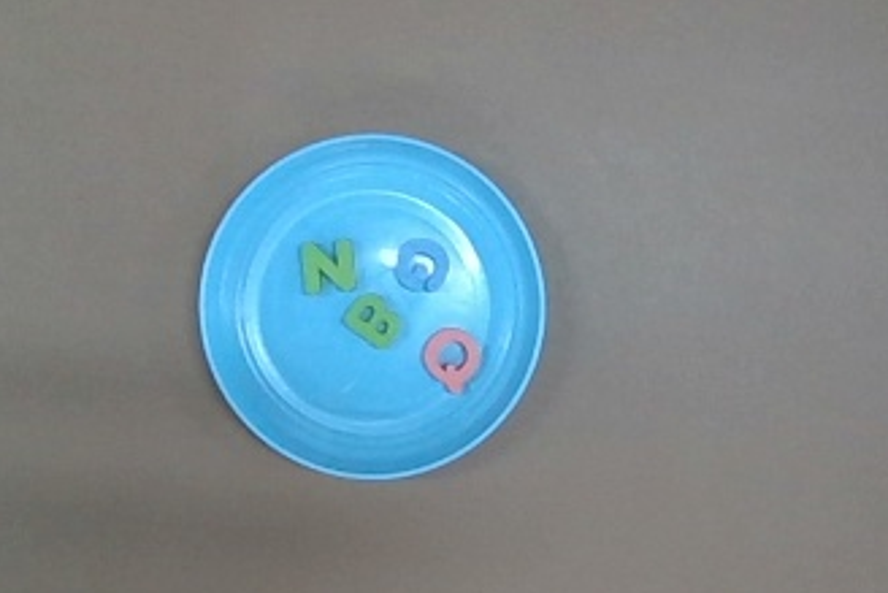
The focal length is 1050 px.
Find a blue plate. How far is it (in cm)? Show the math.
Pixel: (331, 402)
Edges: (198, 308), (545, 308)
Span in pixels = 545 - 198 = 347 px
True span ≈ 20.0 cm
Distance from the camera = focal length · true span / span in pixels = 1050 · 20.0 / 347 = 60.5 cm
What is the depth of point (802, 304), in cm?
63.6
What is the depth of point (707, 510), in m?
0.64
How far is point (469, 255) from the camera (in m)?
0.62
